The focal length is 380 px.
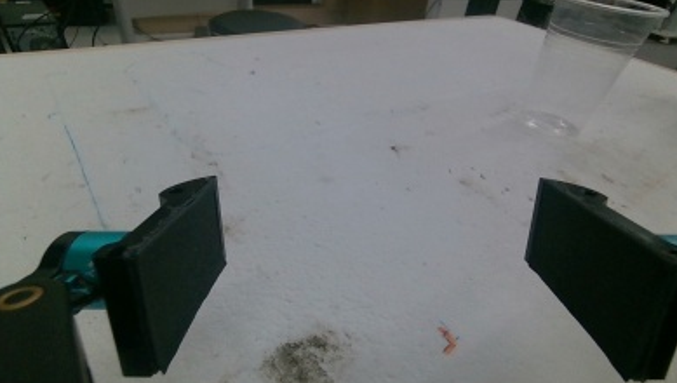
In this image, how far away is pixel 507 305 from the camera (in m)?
0.158

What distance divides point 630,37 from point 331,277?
25.7cm

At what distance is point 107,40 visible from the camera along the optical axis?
1730 mm

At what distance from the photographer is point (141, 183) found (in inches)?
7.68

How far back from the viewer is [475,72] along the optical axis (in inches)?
15.68

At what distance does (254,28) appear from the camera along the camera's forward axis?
3.720ft

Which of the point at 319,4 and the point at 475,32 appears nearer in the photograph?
the point at 475,32

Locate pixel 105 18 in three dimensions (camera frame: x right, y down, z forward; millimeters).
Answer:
(-1148, -853, 1857)

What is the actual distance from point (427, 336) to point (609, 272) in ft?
0.264

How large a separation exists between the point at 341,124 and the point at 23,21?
57.43 inches

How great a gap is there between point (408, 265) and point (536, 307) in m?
0.057

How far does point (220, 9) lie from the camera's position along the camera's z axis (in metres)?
1.834

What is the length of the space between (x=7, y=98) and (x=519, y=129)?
0.365 m

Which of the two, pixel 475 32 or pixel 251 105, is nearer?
pixel 251 105

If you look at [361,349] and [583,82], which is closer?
[361,349]

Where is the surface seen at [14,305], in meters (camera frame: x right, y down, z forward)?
(-0.049, 0.017, 0.057)

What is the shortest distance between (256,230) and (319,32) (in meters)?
0.339

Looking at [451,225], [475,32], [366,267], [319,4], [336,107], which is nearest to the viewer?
[366,267]

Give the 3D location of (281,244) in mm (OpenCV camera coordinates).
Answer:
(-26, 24, 172)

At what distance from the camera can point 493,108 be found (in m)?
0.325

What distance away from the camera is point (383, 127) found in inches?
10.80

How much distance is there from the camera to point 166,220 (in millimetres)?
75

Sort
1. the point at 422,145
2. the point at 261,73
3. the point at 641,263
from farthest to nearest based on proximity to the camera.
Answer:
the point at 261,73 > the point at 422,145 > the point at 641,263
